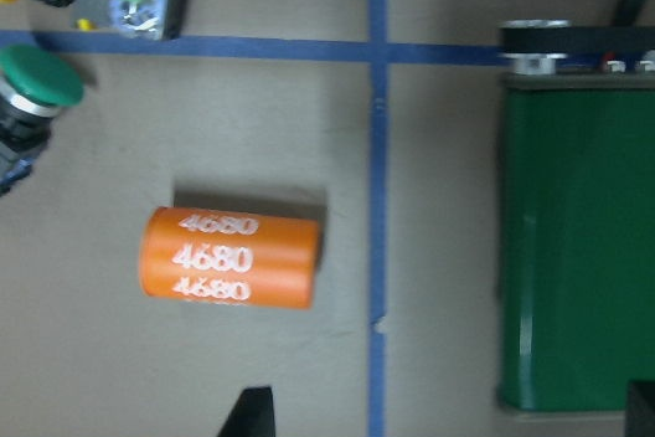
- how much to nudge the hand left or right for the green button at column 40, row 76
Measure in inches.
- Left: 7.0 inches.
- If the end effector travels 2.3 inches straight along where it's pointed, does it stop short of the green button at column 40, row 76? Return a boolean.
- True
